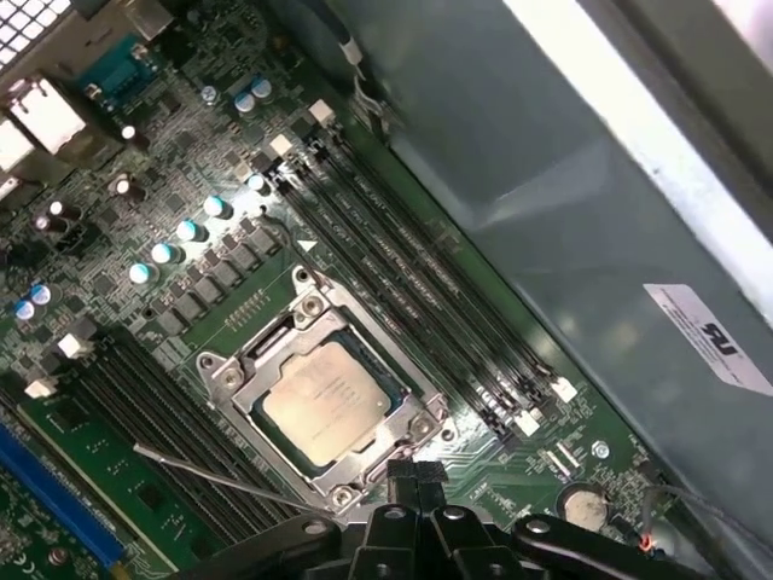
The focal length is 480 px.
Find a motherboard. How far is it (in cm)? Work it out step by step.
Location: (239, 295)
Edges: (294, 46), (329, 510)
Size in the image = √((329 − 294)² + (510 − 46)²) = 465 px
True size ≈ 20.1 cm
Depth = focal length × true size ÷ size in the image = 480 × 20.1 ÷ 465 = 20.7 cm
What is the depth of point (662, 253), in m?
0.09
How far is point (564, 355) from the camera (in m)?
0.21
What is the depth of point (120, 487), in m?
0.18
